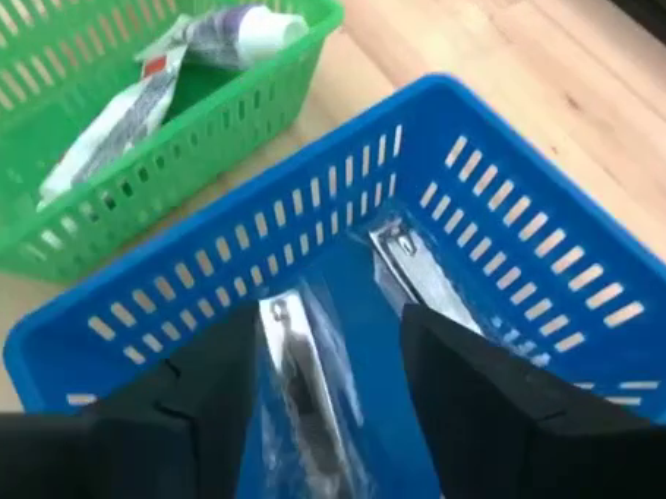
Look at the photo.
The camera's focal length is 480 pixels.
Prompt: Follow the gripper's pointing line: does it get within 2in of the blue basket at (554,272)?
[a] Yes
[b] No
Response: b

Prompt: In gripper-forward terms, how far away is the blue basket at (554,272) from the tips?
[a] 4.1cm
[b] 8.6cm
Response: a

